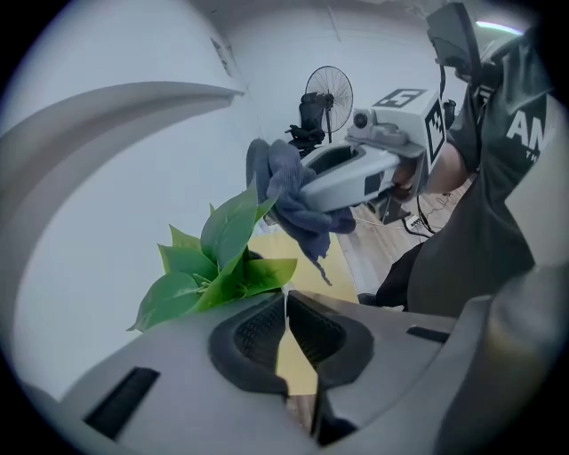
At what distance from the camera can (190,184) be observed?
22.68 inches

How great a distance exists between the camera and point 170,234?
423mm

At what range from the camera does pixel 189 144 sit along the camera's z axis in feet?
1.927

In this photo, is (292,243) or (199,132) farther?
(199,132)

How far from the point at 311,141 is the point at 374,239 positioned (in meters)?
1.633

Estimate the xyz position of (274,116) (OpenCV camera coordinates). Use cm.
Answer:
(-16.4, -187.7, 189.8)

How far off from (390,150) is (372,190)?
44mm

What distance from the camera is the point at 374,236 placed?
115.2cm

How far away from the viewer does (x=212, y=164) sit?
0.780 meters

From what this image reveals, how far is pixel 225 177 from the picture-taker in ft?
3.046

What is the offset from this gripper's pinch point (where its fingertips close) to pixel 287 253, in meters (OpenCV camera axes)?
(0.006, 0.050, 0.407)

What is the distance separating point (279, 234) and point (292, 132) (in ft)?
6.973

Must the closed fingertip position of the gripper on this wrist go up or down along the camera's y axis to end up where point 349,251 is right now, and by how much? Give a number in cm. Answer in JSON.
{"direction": "down", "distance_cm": 17.4}

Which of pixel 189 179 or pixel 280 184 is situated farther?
pixel 189 179

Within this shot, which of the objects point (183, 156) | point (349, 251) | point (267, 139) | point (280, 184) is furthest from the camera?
point (267, 139)

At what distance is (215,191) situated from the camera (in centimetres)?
78.2

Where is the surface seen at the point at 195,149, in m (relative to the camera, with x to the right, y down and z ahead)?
(-0.512, -0.449, 0.629)

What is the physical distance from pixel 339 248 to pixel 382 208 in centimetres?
35.9

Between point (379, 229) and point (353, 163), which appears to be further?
point (379, 229)

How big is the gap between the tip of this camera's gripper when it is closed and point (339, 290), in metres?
0.367

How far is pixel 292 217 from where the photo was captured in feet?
0.318

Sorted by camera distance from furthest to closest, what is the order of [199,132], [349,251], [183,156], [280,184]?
1. [349,251]
2. [199,132]
3. [183,156]
4. [280,184]

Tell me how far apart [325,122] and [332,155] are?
2.290 metres

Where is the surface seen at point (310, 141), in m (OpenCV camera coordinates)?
(0.407, -1.302, 1.819)

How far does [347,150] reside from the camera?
0.134m

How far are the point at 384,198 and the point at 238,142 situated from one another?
1.608 meters

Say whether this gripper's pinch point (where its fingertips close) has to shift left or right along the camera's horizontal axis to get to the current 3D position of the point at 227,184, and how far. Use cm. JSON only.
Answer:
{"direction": "left", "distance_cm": 43.3}
